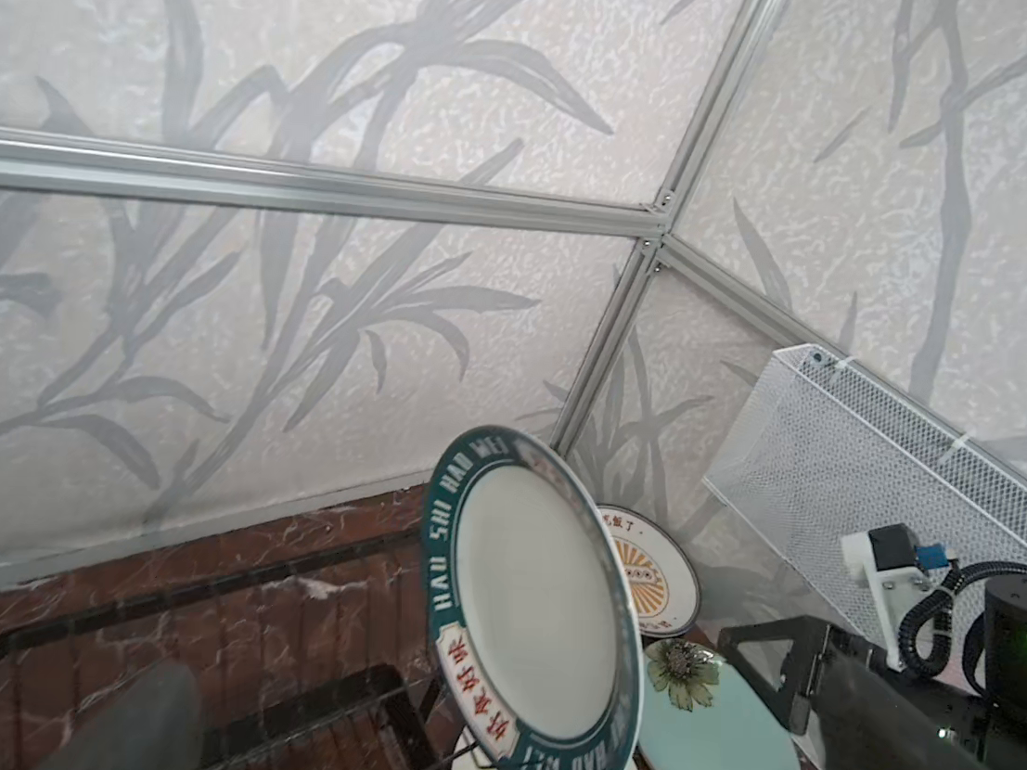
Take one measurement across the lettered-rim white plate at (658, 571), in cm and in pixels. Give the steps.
Physical span ≈ 16.8 cm
Opposite edges: (637, 514), (678, 634)
Apparent span = sqrt((678 - 637)^2 + (634 - 514)^2) = 127 px
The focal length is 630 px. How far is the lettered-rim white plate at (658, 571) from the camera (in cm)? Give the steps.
Depth = focal length * physical span / apparent span = 630 * 16.8 / 127 = 83.3 cm
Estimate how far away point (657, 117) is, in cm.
78.7
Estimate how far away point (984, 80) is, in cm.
61.0
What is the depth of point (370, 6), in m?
0.520
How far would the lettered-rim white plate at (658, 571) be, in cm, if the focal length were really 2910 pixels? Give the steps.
Depth = focal length * physical span / apparent span = 2910 * 16.8 / 127 = 384.9 cm
